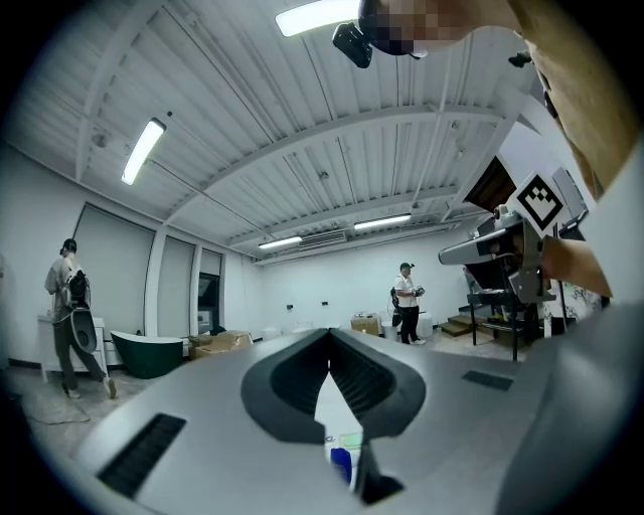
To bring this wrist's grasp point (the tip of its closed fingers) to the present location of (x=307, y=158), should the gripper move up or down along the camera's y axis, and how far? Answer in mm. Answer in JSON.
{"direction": "up", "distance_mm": 1326}

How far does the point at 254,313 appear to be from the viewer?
4183mm

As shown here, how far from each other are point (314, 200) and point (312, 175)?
0.584m

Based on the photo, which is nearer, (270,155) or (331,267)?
(270,155)

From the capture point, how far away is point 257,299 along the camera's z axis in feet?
14.637

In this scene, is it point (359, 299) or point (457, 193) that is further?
point (359, 299)

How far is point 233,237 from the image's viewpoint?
3.574 metres

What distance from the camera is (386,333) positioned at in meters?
3.052

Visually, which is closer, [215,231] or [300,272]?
[215,231]

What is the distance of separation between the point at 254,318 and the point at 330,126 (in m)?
4.833

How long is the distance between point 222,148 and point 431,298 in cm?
496.7

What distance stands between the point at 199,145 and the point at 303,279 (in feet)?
12.667

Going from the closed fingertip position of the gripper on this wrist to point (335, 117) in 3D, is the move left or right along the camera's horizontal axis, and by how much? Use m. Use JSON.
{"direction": "right", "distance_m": 0.104}

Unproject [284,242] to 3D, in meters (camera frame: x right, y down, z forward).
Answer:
(-0.947, -0.310, 3.458)

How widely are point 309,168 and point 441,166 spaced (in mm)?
2113

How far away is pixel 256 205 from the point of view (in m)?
2.559

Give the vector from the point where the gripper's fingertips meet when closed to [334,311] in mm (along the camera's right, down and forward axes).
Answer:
(255, 1445, 3853)

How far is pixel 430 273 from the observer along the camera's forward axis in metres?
3.472

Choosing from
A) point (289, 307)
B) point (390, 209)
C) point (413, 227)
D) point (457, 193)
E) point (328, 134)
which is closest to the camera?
point (328, 134)

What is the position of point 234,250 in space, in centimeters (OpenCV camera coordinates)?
(-262.9, -15.3, 405.7)

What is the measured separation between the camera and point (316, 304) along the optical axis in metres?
4.149

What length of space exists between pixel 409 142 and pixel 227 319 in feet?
16.599

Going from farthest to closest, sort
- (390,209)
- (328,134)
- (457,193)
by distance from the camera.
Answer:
1. (390,209)
2. (457,193)
3. (328,134)

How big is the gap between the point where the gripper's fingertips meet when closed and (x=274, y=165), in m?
2.214

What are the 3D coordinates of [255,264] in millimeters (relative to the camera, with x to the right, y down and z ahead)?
(-2230, 252, 4588)

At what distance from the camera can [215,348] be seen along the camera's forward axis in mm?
1862

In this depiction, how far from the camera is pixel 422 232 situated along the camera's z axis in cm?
362.8
